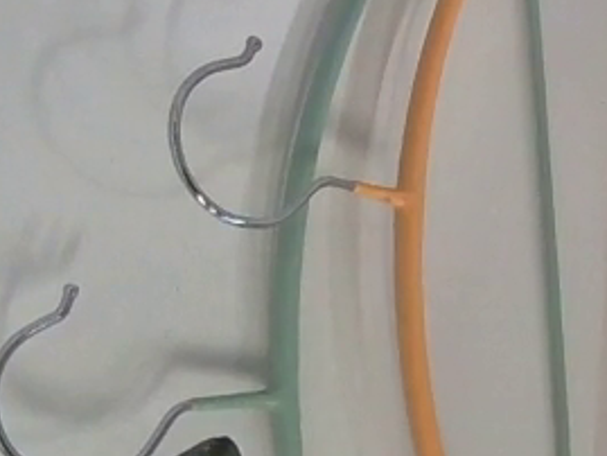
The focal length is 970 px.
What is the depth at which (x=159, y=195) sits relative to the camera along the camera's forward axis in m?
0.308

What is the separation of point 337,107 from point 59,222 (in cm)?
9.7

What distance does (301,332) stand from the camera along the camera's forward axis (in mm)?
319

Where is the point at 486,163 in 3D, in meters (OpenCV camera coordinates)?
(0.068, -0.024, 0.358)

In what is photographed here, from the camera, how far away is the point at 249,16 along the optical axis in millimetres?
330

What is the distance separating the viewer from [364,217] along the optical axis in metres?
0.334

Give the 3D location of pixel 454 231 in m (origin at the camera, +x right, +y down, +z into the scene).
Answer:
(0.055, 0.001, 0.348)

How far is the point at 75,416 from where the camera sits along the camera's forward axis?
11.32 inches

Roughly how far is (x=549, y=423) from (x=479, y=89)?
12.8cm

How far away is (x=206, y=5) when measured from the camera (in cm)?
32.5

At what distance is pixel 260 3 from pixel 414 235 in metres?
0.089

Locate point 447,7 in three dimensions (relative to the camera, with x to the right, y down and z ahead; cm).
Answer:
(5.2, -7.6, 34.6)

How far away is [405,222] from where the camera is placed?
0.328 m

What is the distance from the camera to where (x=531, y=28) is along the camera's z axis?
376mm

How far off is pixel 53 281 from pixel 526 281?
164 millimetres

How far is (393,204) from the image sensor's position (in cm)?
32.8
